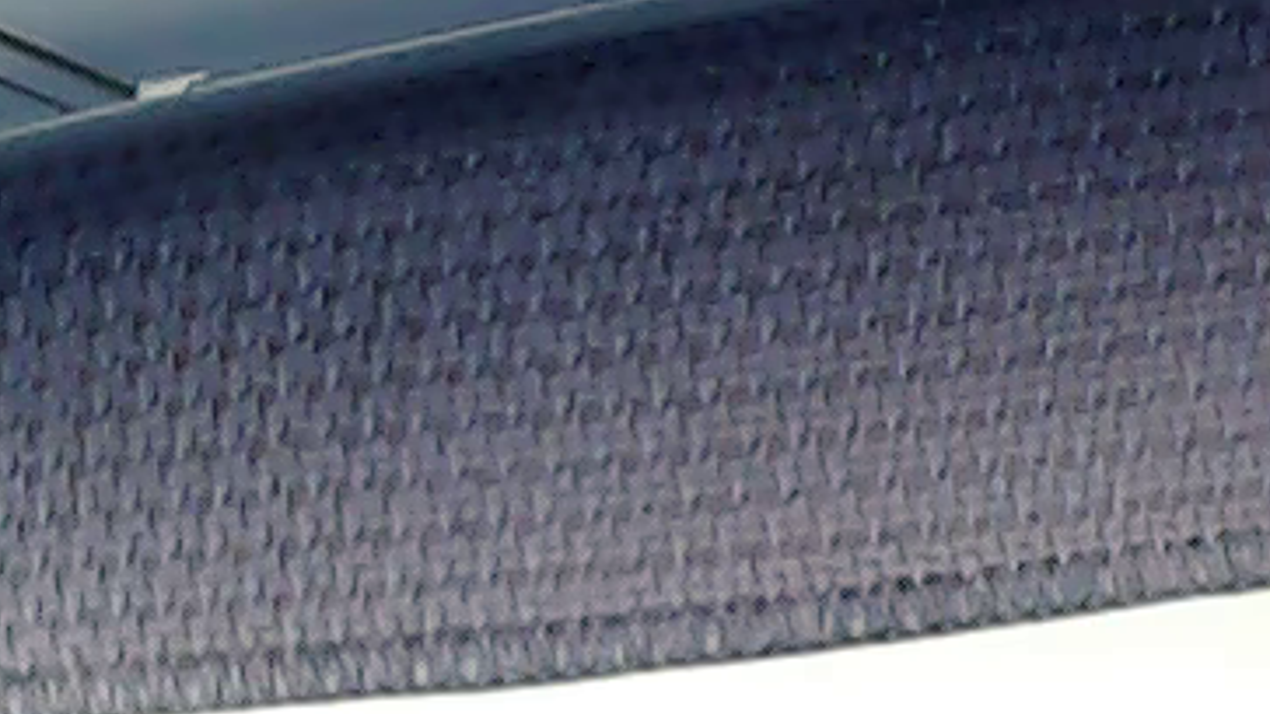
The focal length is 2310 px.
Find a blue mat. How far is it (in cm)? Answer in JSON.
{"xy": [708, 316], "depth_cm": 33.0}
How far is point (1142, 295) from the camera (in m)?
0.327
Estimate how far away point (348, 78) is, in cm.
33.0
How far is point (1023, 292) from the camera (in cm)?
32.8
